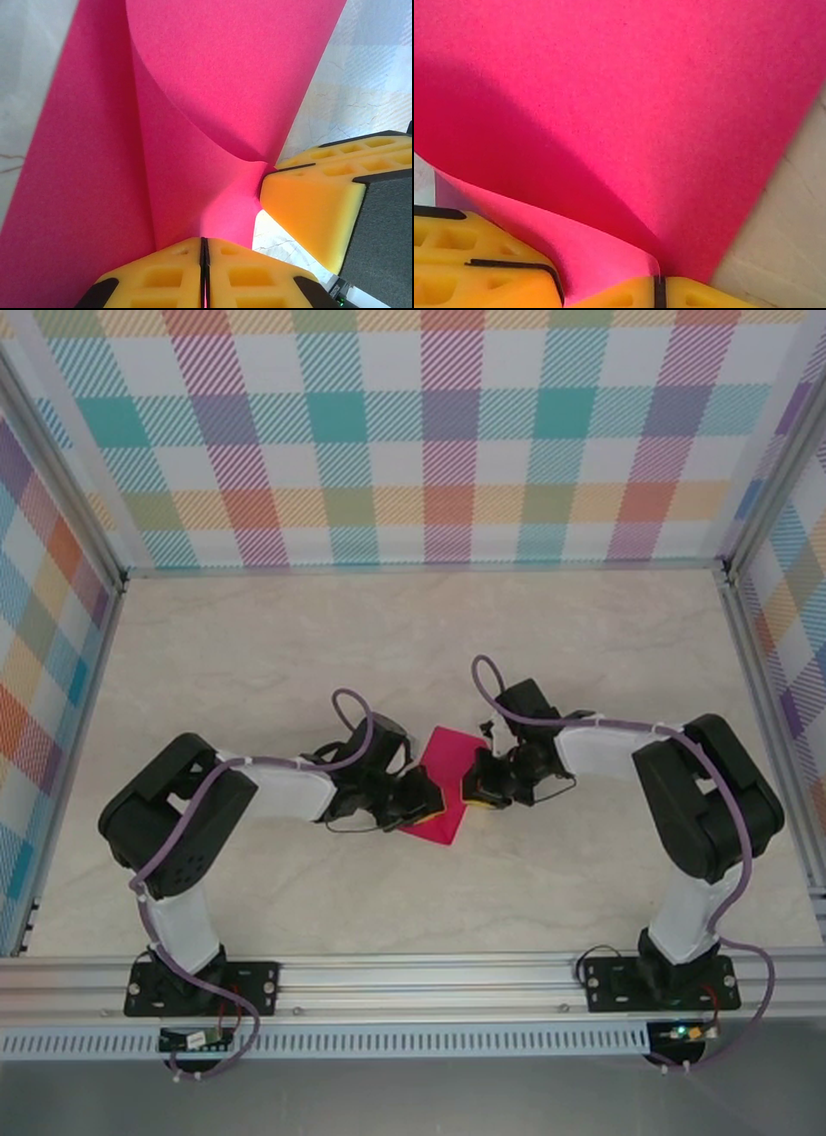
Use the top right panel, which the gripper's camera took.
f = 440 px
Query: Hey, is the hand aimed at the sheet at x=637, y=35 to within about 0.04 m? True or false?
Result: False
